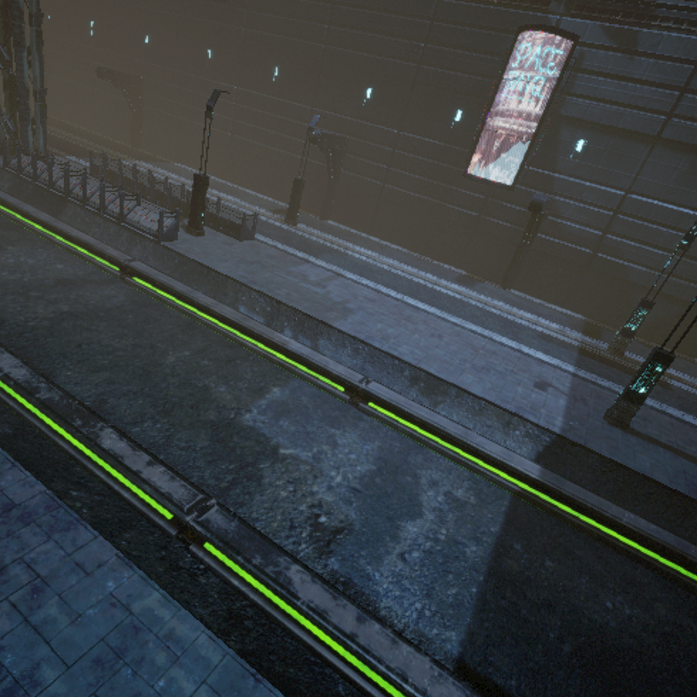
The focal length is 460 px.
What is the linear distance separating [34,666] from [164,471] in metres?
3.69

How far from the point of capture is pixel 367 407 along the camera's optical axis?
42.6 ft

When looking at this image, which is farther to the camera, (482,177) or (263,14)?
(263,14)

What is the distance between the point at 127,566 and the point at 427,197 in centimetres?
2565

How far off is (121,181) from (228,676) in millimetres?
24610

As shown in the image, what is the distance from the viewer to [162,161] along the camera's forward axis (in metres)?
33.9

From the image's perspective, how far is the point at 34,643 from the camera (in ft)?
15.4

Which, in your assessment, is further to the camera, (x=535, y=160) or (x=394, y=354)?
(x=535, y=160)

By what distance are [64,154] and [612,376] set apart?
31.8 metres

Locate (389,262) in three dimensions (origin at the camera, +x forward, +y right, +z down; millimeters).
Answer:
(24613, 2008, -4435)

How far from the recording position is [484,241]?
1051 inches

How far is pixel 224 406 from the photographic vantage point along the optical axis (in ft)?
37.6

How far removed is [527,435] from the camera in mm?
13061

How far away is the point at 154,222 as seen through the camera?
18344 millimetres

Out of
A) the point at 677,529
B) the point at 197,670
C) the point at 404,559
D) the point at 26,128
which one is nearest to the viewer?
the point at 197,670

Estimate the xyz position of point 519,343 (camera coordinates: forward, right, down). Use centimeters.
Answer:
(1870, 665, -12)

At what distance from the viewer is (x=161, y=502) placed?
7429 millimetres

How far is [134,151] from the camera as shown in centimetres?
3452

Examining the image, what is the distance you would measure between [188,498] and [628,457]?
37.6 feet

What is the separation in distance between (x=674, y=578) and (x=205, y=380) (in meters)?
12.0

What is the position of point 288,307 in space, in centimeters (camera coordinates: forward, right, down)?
(1581, -216, -136)

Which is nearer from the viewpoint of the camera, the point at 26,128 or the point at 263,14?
the point at 26,128

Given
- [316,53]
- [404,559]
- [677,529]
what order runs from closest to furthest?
[404,559], [677,529], [316,53]
